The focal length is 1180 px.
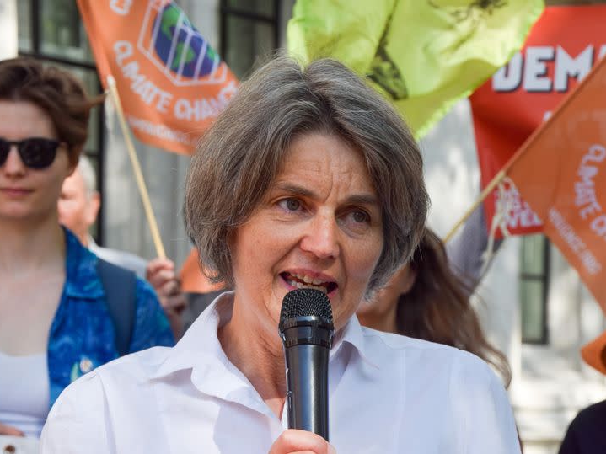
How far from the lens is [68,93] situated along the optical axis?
3629 mm

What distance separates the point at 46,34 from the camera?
7.73m

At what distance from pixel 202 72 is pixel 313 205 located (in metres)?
3.22

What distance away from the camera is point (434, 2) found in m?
4.88

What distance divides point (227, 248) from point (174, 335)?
1.57 meters

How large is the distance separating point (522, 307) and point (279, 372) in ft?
33.0

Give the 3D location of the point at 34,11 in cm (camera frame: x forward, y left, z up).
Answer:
(765, 174, 140)

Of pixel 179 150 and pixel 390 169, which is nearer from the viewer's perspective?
pixel 390 169

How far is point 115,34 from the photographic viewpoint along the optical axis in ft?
16.6

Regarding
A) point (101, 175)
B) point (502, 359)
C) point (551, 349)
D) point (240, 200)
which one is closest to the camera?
point (240, 200)

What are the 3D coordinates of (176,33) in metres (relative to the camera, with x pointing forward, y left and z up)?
(5.21, 0.56, 0.86)

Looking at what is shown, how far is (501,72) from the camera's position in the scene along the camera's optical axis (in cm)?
549

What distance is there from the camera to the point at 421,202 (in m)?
2.38

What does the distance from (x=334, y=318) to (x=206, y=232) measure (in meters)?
0.36

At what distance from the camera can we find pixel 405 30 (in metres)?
4.84

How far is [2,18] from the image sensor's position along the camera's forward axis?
6343mm

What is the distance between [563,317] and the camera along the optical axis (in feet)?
39.7

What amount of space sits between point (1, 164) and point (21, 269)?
12.7 inches

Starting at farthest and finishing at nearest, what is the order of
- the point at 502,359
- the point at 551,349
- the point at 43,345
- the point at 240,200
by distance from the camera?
the point at 551,349 > the point at 502,359 > the point at 43,345 > the point at 240,200

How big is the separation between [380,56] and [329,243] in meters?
2.81

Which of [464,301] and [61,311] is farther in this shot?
[464,301]

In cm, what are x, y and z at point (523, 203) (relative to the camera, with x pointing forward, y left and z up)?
(509, -96, 10)

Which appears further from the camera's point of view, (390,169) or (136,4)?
(136,4)
